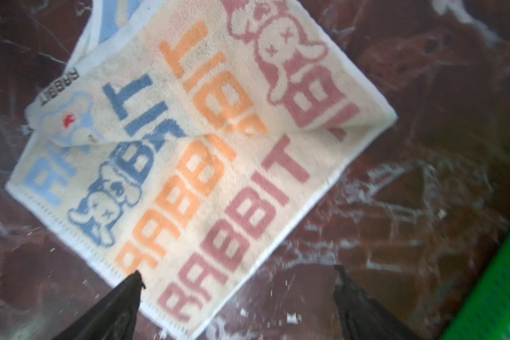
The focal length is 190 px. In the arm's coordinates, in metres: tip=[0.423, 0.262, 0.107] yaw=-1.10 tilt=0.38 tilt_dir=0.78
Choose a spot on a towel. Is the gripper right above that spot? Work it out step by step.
Towel: at (200, 126)
Spot straight below the gripper: (244, 216)
Gap right in the image ≈ -0.037 m
Gap up in the image ≈ 0.079 m
Image right, in the arm's axes = (cos(yaw), sin(yaw)) = (cos(-1.10), sin(-1.10)) = (0.454, -0.891)
Image up, in the arm's axes = (-sin(yaw), cos(yaw)) = (0.891, 0.454)
Move = gap right × image right + gap up × image up = -0.037 × (0.454, -0.891) + 0.079 × (0.891, 0.454) = (0.054, 0.069) m
New position = tip + move = (0.423, 0.262) + (0.054, 0.069) = (0.477, 0.331) m
Distance to move = √(0.054² + 0.069²) = 0.088 m
Lined up (within 0.02 m)? 0.088 ≥ 0.02, so no
